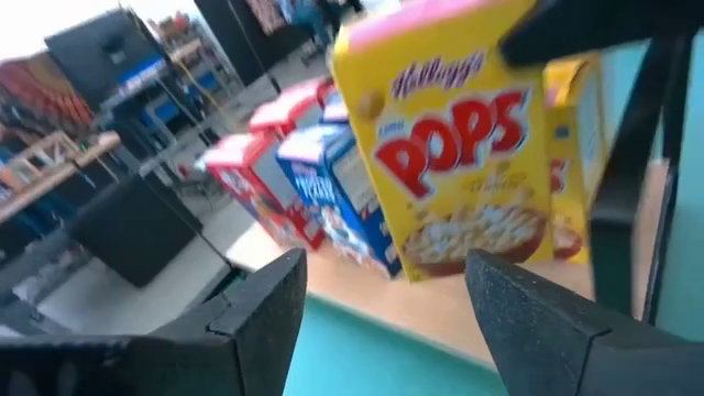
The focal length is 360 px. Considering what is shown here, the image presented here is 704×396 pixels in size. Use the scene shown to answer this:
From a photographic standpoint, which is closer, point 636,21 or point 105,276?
point 636,21

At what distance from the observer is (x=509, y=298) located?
0.266ft

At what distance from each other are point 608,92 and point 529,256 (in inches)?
5.33

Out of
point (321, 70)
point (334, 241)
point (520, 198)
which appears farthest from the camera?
point (321, 70)

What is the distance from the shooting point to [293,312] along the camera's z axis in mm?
90

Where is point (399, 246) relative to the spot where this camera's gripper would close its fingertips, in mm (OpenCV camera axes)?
(11, 3, 62)

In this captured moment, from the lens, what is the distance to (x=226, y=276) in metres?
0.46

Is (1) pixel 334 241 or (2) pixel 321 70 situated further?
(2) pixel 321 70

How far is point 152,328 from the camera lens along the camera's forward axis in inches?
77.09

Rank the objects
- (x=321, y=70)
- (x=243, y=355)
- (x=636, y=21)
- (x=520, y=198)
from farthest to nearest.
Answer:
(x=321, y=70) > (x=520, y=198) > (x=636, y=21) > (x=243, y=355)

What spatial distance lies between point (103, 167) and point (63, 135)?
1.036ft

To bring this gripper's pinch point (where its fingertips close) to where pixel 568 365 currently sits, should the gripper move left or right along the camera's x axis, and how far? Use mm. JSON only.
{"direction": "right", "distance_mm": 28}

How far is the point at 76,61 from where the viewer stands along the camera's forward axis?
106.43 inches

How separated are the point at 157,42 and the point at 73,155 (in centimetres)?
115.8

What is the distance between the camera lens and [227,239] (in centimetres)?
236.1

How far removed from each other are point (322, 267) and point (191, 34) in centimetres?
505.2

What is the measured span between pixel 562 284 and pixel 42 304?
11.689 ft

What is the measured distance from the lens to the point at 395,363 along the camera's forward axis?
0.28 m

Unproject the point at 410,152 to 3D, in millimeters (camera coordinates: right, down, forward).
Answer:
(22, -20, 142)

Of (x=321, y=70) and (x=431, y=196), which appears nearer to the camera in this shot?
(x=431, y=196)

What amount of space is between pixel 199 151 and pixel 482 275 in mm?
4031

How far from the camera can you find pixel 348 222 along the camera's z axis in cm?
26.9

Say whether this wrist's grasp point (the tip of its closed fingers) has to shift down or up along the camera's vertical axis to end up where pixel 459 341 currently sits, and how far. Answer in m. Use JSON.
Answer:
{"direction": "down", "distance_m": 0.073}

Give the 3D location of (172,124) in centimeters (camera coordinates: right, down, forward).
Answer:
(-184.6, -77.3, 357.2)

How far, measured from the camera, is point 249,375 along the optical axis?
64 mm

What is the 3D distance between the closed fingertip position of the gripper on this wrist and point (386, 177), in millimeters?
50

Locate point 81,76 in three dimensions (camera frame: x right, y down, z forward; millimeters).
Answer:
(-2141, -980, 2762)
